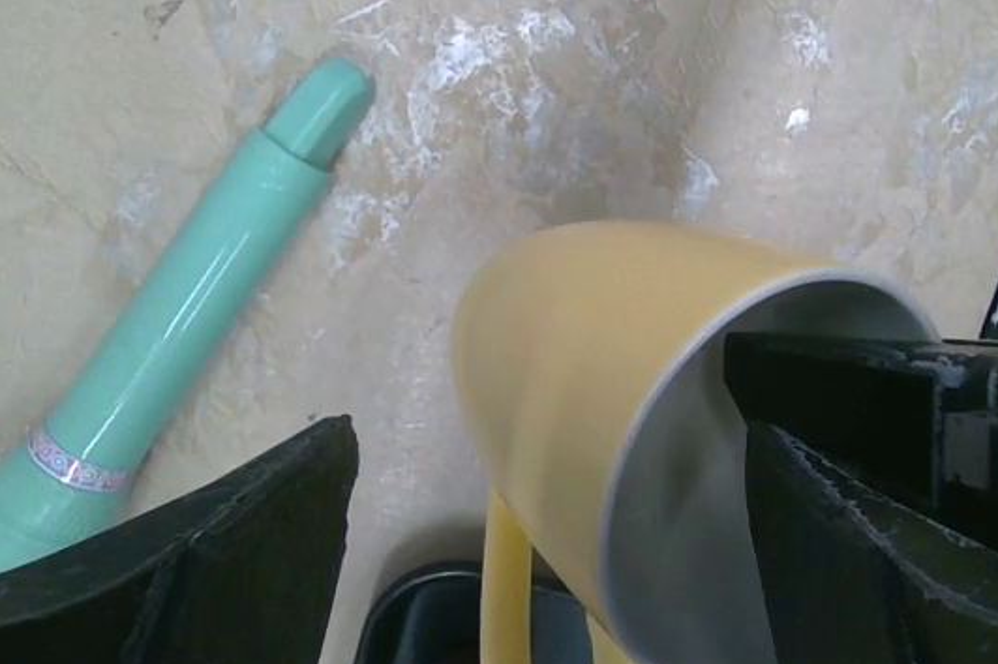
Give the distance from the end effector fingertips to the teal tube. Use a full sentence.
The teal tube is located 22.5cm from the end effector's fingertips.
